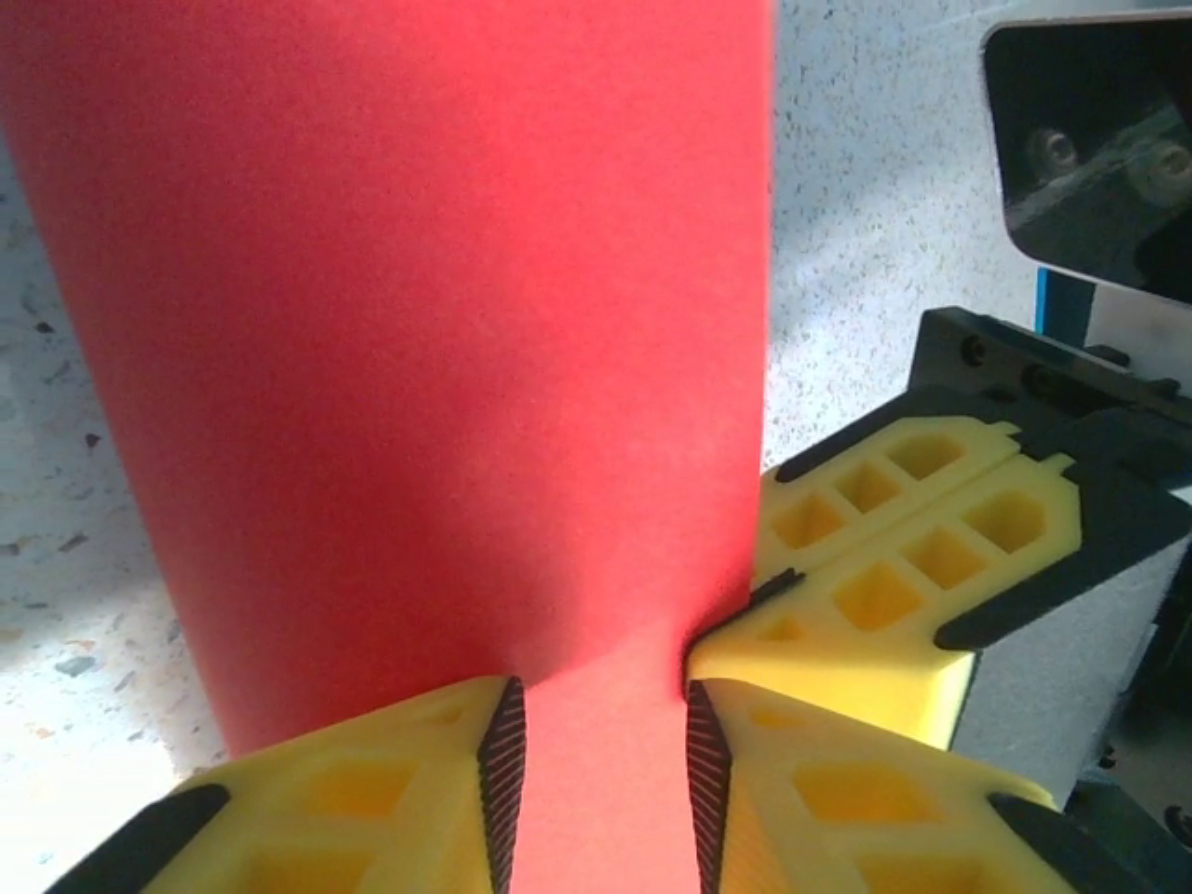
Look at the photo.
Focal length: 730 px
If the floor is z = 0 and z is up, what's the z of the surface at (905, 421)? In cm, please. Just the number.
7.1
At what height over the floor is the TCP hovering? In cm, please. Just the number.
6.0
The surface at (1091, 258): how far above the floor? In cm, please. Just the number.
9.4
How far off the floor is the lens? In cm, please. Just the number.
11.6
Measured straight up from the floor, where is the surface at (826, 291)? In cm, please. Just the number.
0.0
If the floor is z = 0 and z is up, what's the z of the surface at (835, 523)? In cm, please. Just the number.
6.9
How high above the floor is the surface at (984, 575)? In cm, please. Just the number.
9.2
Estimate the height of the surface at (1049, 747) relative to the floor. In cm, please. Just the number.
10.1
